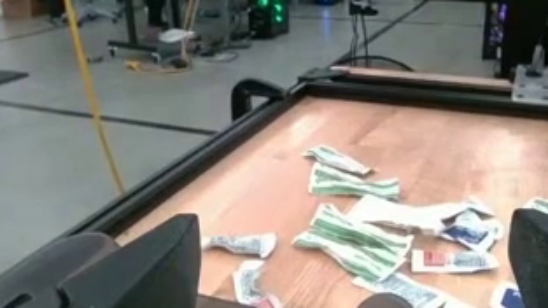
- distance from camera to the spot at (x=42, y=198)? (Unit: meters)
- 2.365 meters
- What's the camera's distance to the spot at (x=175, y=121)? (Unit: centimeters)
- 313.7 centimeters
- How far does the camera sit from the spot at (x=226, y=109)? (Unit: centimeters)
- 329.0 centimeters
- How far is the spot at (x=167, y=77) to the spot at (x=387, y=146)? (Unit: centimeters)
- 351.3 centimeters
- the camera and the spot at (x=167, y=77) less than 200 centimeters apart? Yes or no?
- no
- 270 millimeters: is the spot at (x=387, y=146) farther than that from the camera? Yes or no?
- yes
